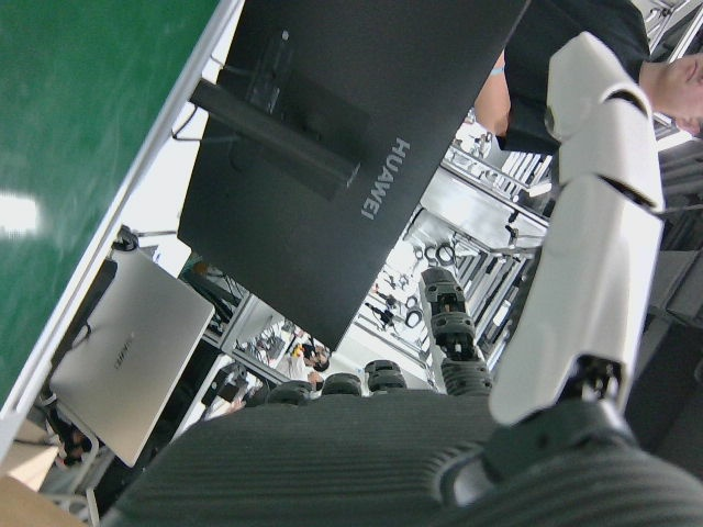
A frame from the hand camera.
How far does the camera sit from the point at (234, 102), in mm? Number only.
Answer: 581
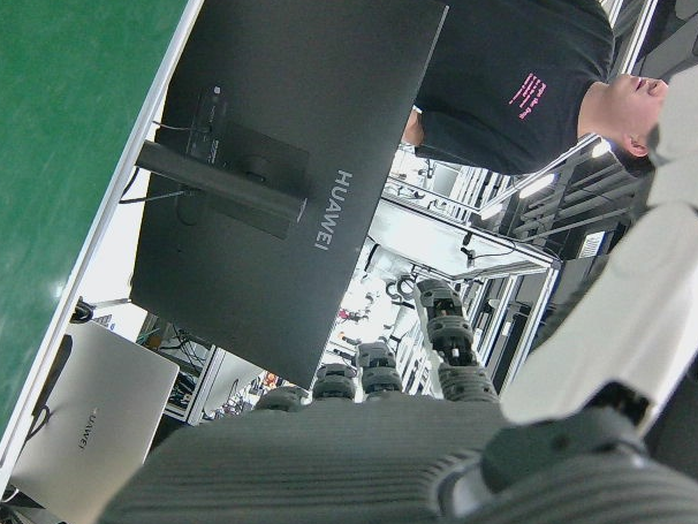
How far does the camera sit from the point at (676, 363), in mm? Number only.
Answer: 71
